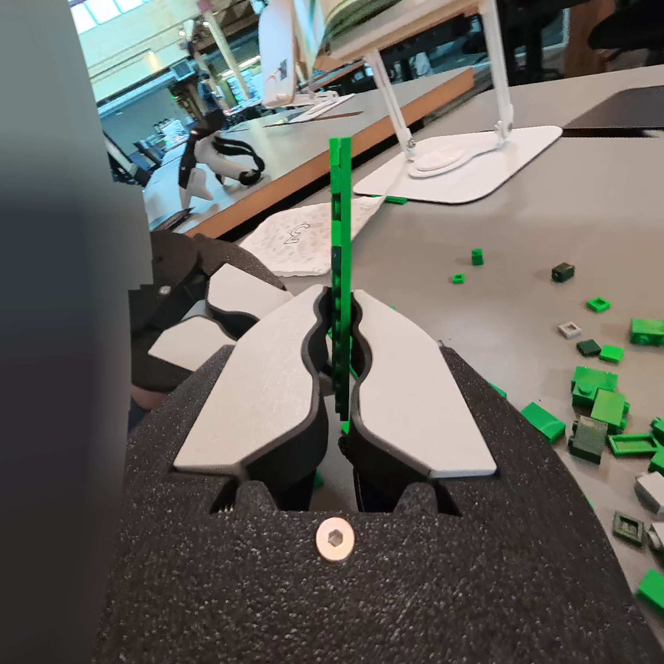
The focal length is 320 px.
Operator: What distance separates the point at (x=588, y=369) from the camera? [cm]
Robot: ~15cm
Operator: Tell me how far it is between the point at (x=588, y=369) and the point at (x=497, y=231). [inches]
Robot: ~6in
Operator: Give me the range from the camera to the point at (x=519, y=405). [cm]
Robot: ~16cm
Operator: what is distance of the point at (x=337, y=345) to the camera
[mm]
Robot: ~119mm
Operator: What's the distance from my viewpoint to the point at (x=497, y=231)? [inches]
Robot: ~10in
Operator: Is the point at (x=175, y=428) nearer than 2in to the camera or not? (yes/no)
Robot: no
